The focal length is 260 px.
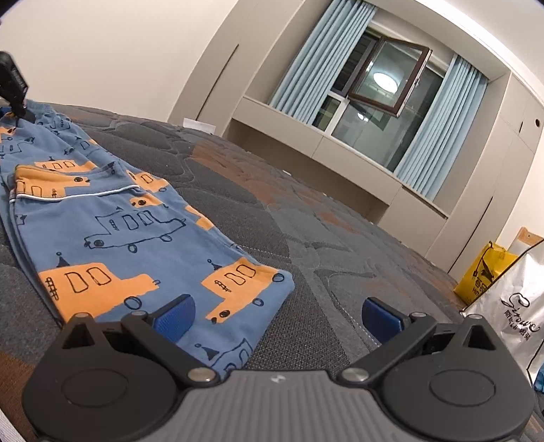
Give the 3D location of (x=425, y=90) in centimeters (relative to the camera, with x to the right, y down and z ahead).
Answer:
(167.9, -148.2, 226.2)

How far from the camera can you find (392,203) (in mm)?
1769

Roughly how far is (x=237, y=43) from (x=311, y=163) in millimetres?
1215

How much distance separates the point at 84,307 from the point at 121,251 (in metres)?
0.062

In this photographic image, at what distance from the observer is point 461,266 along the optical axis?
1.693 m

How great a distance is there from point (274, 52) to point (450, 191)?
1.873 meters

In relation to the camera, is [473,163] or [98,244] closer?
[98,244]

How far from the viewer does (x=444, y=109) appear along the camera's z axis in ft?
6.235

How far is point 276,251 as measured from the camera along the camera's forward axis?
33.8 cm

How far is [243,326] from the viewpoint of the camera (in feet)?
0.491

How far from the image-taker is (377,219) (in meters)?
1.872

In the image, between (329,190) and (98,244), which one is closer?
(98,244)

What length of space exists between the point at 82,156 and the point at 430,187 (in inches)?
98.70

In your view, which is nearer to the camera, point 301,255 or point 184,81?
point 301,255

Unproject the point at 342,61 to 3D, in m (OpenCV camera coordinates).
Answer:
(0.646, -1.503, 2.037)

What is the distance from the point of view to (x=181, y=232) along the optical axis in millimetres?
217

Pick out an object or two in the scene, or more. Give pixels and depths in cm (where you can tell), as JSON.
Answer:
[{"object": "white bag", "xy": [523, 308]}, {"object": "yellow bag", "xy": [484, 277], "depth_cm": 64.7}, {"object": "window", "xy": [375, 96]}]

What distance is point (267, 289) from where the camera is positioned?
0.635 feet
